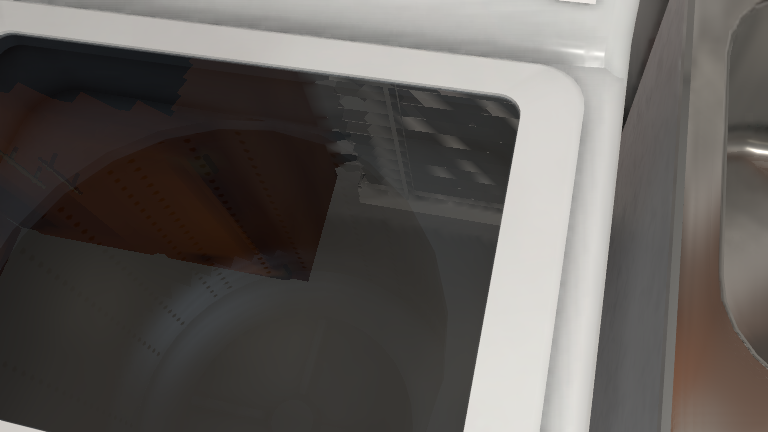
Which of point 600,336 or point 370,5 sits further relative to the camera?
point 600,336

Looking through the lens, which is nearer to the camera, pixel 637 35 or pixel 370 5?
pixel 370 5

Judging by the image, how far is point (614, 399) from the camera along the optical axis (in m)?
0.83

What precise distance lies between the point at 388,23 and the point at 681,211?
12.34 inches

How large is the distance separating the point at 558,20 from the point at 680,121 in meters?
0.17

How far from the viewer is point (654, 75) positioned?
0.94 meters

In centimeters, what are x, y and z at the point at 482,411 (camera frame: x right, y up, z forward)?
(6.8, -13.4, 48.9)

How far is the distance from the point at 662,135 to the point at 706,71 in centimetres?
11.2

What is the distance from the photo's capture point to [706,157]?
2.169ft

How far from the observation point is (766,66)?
0.83 meters

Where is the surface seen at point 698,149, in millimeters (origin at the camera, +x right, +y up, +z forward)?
(294, 62, 666)

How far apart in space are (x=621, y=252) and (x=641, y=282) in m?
0.19

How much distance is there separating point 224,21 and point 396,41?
17.2 centimetres

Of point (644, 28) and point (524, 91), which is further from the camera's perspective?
point (644, 28)

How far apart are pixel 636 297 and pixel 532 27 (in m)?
0.35

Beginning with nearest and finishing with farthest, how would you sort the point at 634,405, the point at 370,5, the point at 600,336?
1. the point at 370,5
2. the point at 634,405
3. the point at 600,336

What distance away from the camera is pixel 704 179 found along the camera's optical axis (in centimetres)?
65.1

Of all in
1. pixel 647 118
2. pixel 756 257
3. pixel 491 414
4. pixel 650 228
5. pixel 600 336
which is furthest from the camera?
pixel 600 336

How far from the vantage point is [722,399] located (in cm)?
56.2

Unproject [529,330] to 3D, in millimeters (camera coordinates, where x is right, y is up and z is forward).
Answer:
(104, -82, 509)

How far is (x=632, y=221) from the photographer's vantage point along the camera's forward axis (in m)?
0.92

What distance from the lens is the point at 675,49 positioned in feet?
2.67

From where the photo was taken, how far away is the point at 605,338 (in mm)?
984
